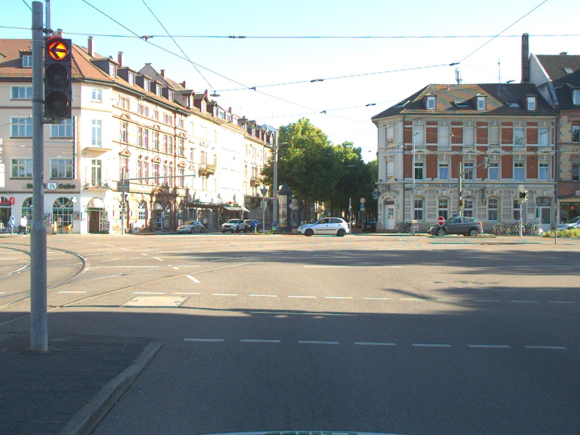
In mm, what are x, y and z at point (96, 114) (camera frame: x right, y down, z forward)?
(-19126, -9751, 57496)

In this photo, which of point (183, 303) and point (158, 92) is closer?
point (183, 303)

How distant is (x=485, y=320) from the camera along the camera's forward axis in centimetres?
876

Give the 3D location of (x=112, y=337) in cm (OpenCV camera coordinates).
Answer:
(-212, 136, 695)

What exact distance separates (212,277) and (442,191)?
48.0m

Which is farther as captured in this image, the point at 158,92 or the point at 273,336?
the point at 158,92

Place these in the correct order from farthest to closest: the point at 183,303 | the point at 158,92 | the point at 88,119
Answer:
1. the point at 158,92
2. the point at 88,119
3. the point at 183,303

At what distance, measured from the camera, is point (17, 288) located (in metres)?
11.3

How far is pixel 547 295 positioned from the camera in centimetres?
1165

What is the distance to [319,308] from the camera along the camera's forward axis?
9372 millimetres

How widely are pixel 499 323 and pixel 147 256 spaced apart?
1451cm

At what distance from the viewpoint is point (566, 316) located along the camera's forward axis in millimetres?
9227

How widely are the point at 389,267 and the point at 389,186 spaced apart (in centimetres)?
4325

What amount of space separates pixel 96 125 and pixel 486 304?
5349cm

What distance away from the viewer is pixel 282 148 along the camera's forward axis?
2751 inches

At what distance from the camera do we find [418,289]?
12.2 m

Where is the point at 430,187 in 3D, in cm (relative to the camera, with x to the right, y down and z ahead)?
(1387, -280, 5809)

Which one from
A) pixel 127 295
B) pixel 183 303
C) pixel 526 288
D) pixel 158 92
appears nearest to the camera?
pixel 183 303

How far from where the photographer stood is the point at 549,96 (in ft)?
196

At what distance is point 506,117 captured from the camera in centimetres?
5848

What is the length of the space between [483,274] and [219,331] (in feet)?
32.0

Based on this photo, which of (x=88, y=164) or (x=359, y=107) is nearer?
(x=359, y=107)

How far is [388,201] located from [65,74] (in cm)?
5491
